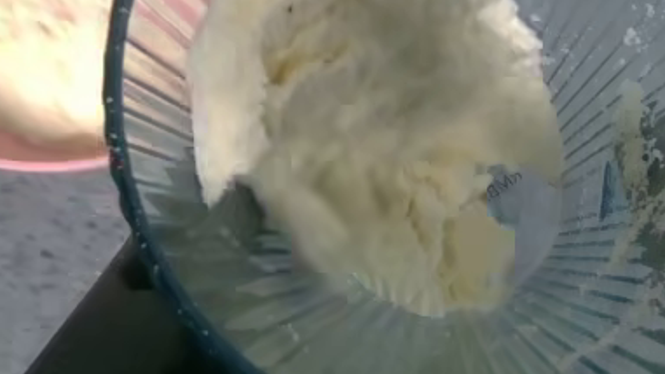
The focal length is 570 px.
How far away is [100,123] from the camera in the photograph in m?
0.242

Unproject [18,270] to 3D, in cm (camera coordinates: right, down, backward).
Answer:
(-12.7, 3.3, -24.9)

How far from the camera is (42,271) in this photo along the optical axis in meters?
0.251

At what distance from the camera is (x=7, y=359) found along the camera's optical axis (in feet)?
0.802

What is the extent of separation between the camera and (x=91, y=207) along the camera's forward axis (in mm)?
258

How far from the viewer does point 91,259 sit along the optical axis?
10.05 inches

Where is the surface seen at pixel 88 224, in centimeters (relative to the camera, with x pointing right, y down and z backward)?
(-10.3, 1.6, -25.7)

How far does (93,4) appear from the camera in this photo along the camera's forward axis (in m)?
0.253

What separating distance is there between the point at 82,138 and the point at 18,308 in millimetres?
73

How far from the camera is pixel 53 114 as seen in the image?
23.8cm

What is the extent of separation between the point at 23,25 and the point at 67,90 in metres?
0.032

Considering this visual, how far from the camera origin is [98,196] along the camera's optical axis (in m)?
0.259

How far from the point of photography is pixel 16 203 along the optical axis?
0.829 feet

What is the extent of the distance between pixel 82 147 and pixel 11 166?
46 mm

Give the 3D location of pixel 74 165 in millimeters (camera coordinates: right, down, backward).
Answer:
(-82, -7, -191)
